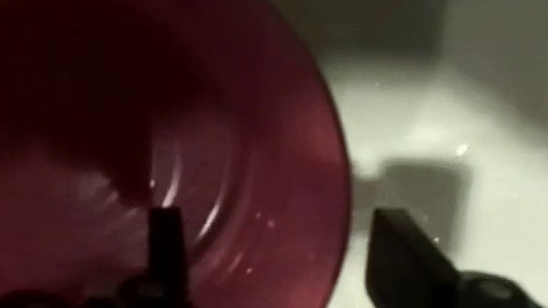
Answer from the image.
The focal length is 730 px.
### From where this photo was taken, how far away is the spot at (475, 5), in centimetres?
~20.3 centimetres

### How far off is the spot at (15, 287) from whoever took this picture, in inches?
~6.8 inches

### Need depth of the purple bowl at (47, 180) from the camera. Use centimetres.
~17.3 centimetres

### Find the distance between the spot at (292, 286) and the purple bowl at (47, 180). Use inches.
~2.5 inches

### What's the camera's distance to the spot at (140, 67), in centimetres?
~17.0 centimetres

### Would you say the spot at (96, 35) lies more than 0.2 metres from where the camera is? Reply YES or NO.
NO

